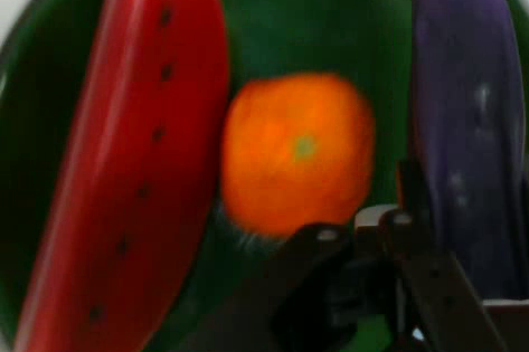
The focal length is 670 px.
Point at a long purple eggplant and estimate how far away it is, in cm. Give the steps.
Position in the image: (465, 89)
Edge pixels: (411, 77), (519, 70)
Span in pixels = sqrt((519 - 411)^2 + (77 - 70)^2) = 108 px
Actual span: about 2.8 cm
Distance from the camera = focal length * actual span / span in pixels = 670 * 2.8 / 108 = 17.4 cm
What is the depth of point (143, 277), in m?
0.230
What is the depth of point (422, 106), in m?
0.176
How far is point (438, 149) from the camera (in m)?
0.170
